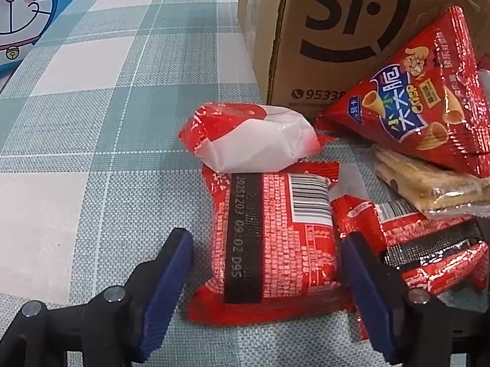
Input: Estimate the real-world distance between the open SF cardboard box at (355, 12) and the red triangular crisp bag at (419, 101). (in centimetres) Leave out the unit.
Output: 6.0
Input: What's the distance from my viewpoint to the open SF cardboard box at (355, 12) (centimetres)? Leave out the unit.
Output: 14.8
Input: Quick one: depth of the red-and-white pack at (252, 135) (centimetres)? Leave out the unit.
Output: 14.2
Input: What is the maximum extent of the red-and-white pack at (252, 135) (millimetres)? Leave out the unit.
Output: 71
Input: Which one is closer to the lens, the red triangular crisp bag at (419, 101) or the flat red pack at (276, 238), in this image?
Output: flat red pack
